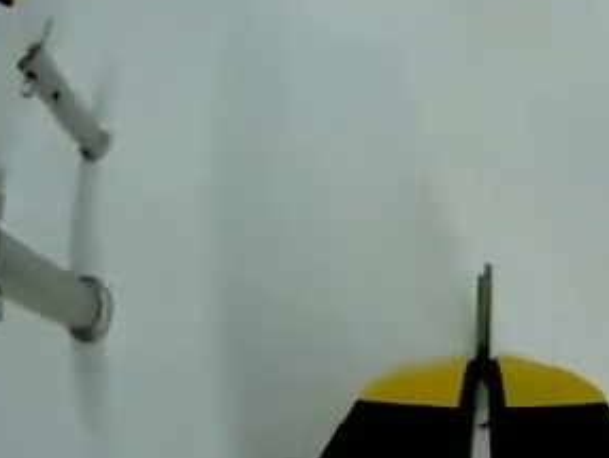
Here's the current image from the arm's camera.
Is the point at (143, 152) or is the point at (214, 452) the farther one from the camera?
The point at (143, 152).

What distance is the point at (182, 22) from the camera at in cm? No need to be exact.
23 centimetres.

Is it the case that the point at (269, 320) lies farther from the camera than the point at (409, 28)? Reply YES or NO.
NO.

